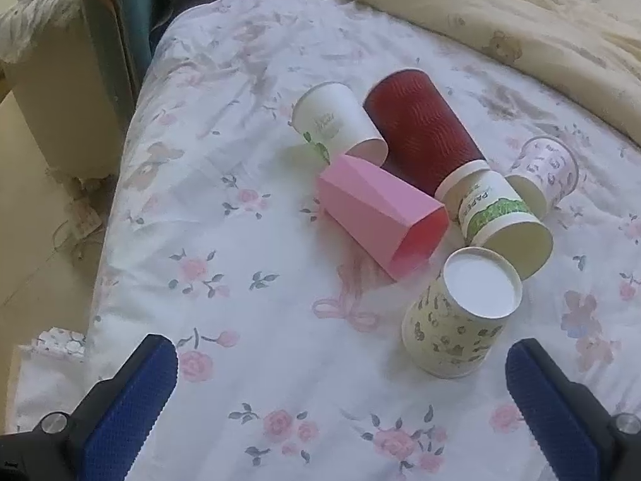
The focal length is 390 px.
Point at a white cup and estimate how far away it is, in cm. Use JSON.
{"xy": [329, 118], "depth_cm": 33.9}
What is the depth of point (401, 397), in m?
0.236
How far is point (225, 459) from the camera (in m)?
0.188
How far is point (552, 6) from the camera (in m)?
0.698
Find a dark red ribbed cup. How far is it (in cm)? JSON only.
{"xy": [424, 132], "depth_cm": 33.8}
